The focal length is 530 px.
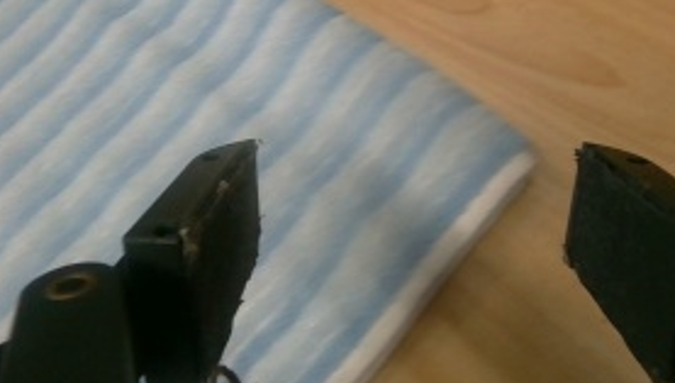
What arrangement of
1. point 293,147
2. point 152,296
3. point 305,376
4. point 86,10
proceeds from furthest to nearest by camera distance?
point 86,10 > point 293,147 > point 305,376 > point 152,296

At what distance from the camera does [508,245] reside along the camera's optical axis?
0.156m

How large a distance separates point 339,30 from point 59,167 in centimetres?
11.3

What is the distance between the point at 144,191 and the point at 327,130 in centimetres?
6.6

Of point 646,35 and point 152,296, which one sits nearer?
point 152,296

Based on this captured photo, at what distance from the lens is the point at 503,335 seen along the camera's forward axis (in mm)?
149

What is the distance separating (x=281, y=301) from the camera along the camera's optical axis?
16.5 centimetres

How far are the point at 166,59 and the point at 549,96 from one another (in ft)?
0.459

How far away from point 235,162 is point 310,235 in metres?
0.078

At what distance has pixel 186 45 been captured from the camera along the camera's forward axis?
7.96 inches

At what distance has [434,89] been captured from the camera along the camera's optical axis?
0.570 ft

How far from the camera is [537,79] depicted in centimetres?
16.9

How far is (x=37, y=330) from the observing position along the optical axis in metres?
0.064

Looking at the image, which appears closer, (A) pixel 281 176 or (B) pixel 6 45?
(A) pixel 281 176

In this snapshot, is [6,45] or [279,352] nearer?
[279,352]

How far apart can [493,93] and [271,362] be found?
10.9 centimetres

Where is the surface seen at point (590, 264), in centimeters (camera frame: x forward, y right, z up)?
(9.4, 4.6, -1.3)

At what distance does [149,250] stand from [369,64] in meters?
0.126

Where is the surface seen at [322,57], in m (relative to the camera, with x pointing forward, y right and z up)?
(0.186, -0.005, 0.048)

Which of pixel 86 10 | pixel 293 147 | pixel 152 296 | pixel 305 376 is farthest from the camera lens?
pixel 86 10

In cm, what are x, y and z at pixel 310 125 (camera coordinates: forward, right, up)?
(18.1, -0.9, 2.3)

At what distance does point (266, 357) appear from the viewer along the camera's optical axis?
0.528 ft

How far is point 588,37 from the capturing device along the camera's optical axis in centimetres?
16.9
